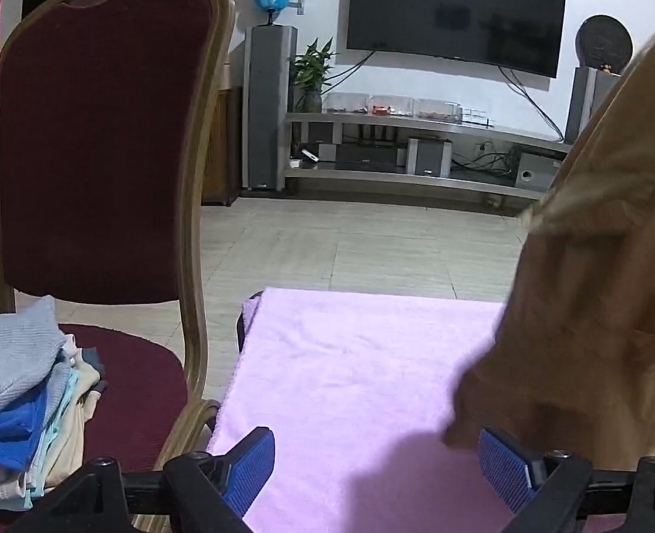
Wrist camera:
Guess how far the spot at 305,309 is from the lens. (Unit: m) A rough figure will do.
=> 0.7 m.
Tell me how far into the scene the spot at 464,209 sits, measured from the camera. (Unit: m) A rough figure will do.
=> 2.3 m.
Of the spot at 601,44 and the spot at 46,77, which lies nearer to the camera?
=> The spot at 46,77.
please estimate depth for the spot at 497,113
(Unit: m) A rough figure will do.
=> Estimated at 2.2 m.
What depth would a depth sensor at the camera report for the spot at 646,4? (Unit: m) A rough figure will do.
=> Roughly 1.8 m from the viewpoint.
